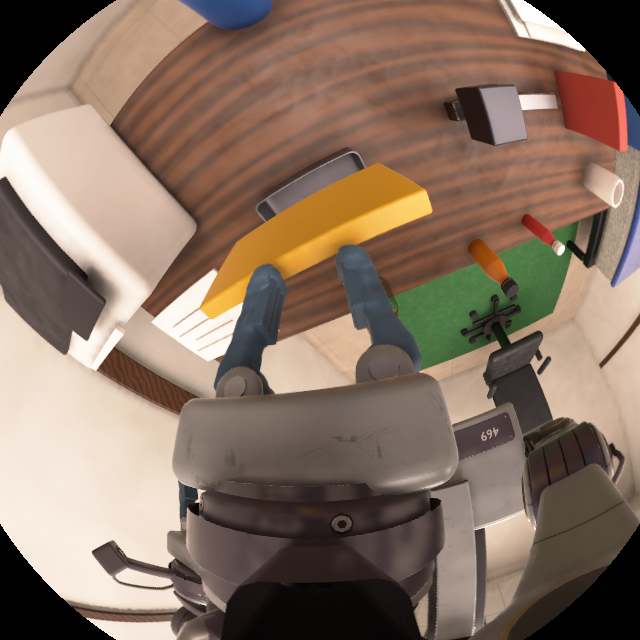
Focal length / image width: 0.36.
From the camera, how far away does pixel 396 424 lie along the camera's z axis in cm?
4.1

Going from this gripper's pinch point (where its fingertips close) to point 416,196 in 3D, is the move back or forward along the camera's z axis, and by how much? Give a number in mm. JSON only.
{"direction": "back", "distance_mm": 30}

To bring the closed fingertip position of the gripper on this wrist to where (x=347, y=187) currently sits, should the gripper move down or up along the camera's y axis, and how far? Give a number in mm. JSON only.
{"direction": "up", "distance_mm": 68}

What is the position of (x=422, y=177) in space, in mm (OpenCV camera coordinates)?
(154, -214, 273)

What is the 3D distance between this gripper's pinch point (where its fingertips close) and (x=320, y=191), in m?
0.10

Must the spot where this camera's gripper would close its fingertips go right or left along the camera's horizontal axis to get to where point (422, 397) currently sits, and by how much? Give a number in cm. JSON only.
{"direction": "right", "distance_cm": 2.7}

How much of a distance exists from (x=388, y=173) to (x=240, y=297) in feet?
0.41

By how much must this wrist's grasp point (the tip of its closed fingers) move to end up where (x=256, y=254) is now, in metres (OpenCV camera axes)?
(-0.037, -0.018, 0.022)

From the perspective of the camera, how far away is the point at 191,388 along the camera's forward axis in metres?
0.76

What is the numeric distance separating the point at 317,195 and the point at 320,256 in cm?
8.4

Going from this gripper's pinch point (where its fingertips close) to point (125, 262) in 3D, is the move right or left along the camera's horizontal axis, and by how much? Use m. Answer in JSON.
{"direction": "left", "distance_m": 0.205}

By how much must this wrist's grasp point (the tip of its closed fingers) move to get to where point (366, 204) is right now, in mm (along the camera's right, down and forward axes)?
(29, -34, -14)

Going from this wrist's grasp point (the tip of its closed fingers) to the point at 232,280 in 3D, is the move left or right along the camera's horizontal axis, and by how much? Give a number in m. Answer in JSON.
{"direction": "left", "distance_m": 0.050}

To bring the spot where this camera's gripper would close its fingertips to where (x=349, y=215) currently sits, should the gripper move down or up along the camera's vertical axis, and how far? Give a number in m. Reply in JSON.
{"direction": "up", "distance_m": 0.027}

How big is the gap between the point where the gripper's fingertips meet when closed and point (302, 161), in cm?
23.9

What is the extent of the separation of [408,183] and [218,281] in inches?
5.47

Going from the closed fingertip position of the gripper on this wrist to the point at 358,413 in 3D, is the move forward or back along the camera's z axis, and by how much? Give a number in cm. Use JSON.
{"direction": "back", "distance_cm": 7.6}

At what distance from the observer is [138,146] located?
19.6 cm

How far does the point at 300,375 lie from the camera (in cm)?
153.6

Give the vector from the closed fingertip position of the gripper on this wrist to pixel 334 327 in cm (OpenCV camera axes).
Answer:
(11.3, 8.1, 157.1)
